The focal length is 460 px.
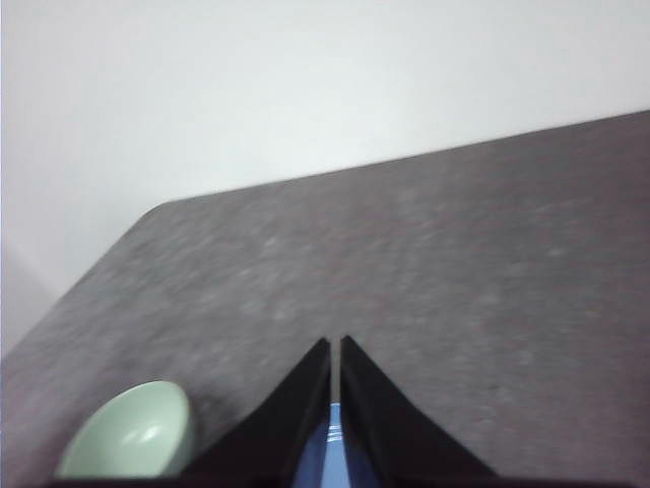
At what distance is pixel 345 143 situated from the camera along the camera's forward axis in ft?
2.575

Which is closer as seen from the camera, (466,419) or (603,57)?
(466,419)

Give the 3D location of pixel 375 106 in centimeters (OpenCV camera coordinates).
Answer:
(6.7, -21.6, 72.6)

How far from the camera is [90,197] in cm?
103.6

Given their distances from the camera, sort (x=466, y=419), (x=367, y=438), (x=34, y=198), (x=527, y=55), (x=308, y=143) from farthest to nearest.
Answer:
1. (x=34, y=198)
2. (x=308, y=143)
3. (x=527, y=55)
4. (x=466, y=419)
5. (x=367, y=438)

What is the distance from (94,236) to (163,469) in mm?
851

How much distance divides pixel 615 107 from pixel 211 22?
60.2 cm

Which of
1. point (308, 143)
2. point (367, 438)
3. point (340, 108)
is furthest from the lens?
point (308, 143)

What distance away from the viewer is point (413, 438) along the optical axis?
0.075 m

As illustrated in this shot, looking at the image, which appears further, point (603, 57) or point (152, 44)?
point (152, 44)

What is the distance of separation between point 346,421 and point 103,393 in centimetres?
57.7

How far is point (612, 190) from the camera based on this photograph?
519 mm

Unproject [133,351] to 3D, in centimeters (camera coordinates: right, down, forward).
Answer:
(-27.2, 14.8, 62.7)

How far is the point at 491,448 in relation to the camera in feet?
1.151

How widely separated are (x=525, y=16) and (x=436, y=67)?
0.419 feet

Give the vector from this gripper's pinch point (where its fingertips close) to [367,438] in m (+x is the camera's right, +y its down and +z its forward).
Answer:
(0.005, 0.005, -0.043)

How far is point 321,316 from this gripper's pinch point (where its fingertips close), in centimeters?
41.9

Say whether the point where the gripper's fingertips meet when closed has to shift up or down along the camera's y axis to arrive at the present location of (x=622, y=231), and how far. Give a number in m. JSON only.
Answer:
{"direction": "up", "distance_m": 0.041}

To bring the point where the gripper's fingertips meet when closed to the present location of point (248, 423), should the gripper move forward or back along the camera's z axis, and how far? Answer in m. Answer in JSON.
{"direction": "back", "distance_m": 0.043}

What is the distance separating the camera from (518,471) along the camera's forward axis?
332mm

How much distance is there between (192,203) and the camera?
37.94 inches

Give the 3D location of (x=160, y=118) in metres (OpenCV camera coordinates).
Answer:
(-0.322, -0.232, 0.860)

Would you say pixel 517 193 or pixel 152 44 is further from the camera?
pixel 152 44

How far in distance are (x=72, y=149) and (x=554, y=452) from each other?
3.310ft

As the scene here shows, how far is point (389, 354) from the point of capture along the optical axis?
45.7 cm

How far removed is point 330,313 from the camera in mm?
536

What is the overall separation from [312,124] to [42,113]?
57.2 centimetres
